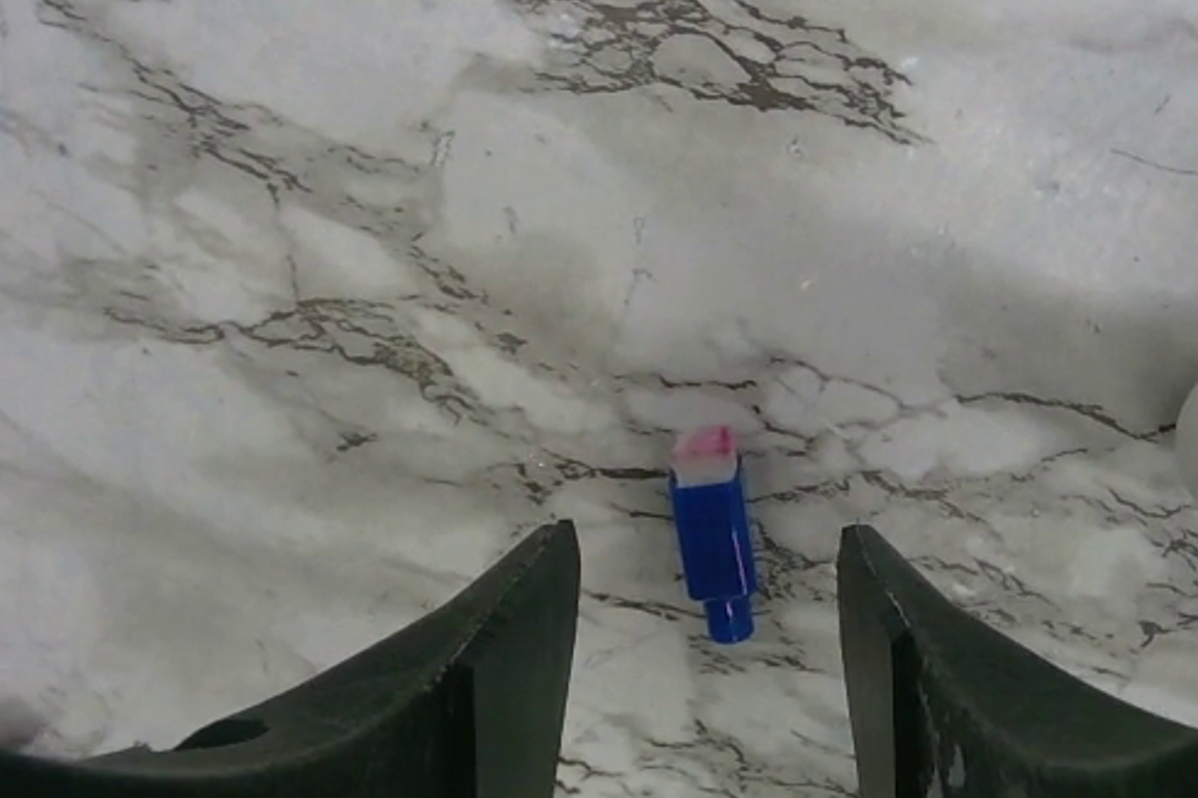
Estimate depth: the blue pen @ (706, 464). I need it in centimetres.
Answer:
17 cm
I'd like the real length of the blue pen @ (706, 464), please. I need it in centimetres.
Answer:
4 cm
